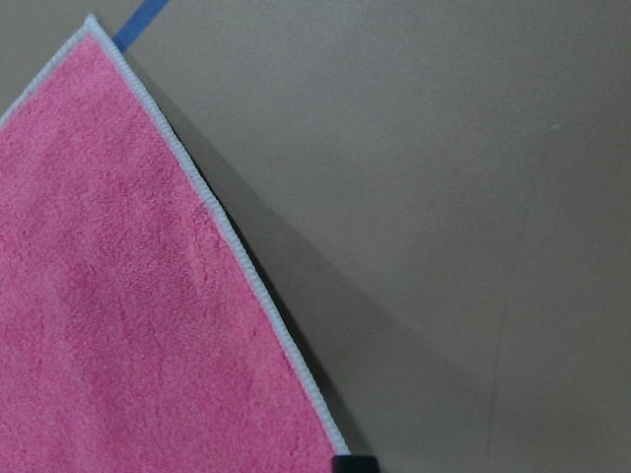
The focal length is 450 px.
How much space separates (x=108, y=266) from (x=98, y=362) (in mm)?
48

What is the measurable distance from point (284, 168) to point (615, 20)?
0.138 m

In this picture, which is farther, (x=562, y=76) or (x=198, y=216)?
(x=198, y=216)

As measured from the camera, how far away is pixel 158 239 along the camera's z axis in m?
0.216

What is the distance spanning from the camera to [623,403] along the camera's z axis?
16.7 cm

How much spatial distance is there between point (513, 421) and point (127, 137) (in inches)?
8.35

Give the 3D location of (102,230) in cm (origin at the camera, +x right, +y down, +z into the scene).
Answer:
(-10.6, -0.2, 22.5)

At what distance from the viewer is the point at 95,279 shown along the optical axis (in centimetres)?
22.5

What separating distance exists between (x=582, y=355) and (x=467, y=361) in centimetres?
4.1

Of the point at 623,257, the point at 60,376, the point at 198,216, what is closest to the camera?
the point at 623,257

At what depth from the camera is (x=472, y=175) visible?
7.11 inches

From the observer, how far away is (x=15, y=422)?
244 millimetres

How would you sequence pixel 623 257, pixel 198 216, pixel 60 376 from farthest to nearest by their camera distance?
pixel 60 376 > pixel 198 216 > pixel 623 257

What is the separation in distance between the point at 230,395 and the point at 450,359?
97 mm

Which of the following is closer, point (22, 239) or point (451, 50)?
point (451, 50)

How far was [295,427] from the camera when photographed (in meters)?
0.193

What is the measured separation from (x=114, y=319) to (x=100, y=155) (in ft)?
0.268

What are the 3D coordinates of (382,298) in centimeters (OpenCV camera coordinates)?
(2.8, 2.7, 19.2)

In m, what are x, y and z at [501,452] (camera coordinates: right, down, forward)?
(0.073, 0.086, 0.179)

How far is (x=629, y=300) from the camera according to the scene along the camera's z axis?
16.6 cm

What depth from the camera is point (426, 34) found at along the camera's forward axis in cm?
18.4

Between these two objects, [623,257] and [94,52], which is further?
[94,52]

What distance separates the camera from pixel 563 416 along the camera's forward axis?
17.3cm
